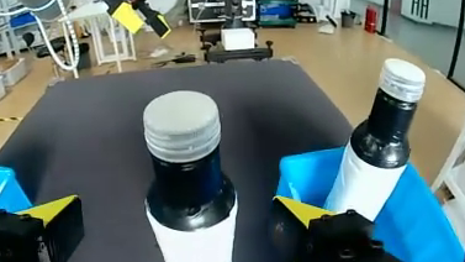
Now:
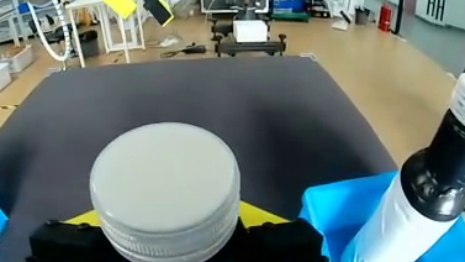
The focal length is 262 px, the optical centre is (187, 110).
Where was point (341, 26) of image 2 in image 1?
[327, 30]
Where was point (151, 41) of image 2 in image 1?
[142, 52]
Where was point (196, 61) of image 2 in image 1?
[188, 68]
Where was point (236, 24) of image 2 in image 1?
[224, 32]
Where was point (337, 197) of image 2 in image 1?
[307, 166]
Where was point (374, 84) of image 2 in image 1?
[360, 85]
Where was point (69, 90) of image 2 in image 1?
[76, 97]
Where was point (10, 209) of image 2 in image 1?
[34, 202]
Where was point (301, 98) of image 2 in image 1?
[282, 96]
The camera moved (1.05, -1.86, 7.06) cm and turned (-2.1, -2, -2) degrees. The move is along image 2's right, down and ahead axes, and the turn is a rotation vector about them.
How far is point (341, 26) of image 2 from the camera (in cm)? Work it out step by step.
Same point in image 1: (327, 30)
Lens distortion: too large to triangulate
Estimated depth ≈ 311.5 cm
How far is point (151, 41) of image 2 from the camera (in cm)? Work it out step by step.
Same point in image 1: (142, 52)
Lens distortion: small
With the camera's turn undone = (142, 52) rotated by (2.1, 2, 2) degrees = (153, 41)
Shift in x = 153 − 151 = 2 px, too small to triangulate
Estimated depth ≈ 301.1 cm
